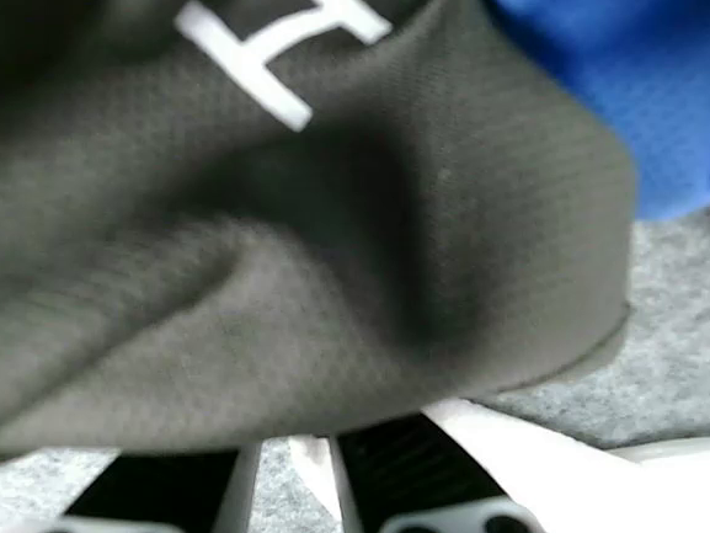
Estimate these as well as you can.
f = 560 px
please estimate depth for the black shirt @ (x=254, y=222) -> roughly 6.9 centimeters
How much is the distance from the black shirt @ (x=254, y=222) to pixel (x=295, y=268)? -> roughly 0.8 centimeters
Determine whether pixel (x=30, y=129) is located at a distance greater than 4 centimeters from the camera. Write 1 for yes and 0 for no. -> 1
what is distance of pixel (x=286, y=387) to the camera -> roughly 7.0 centimeters
